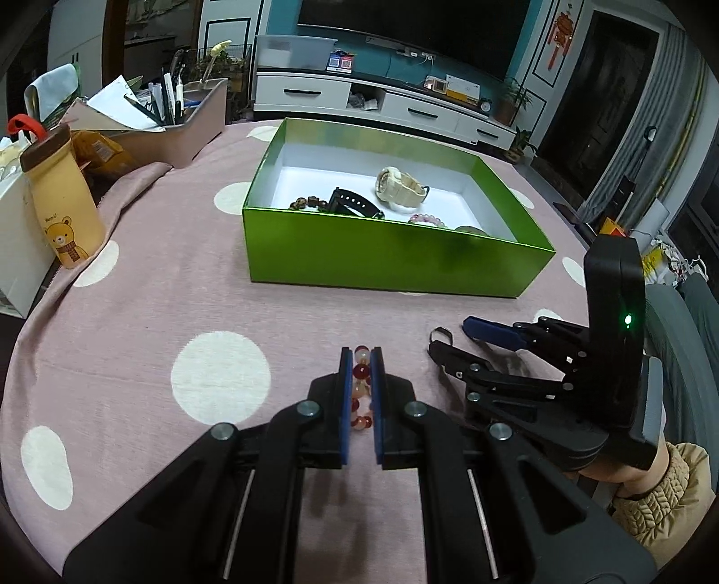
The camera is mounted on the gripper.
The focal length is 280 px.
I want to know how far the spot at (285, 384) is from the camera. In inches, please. 6.7
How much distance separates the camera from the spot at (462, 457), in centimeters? 5.7
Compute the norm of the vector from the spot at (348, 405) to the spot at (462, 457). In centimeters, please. 4.1
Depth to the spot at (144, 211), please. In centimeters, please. 23.9
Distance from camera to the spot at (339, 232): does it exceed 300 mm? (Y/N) N
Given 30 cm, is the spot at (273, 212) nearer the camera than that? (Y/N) Y
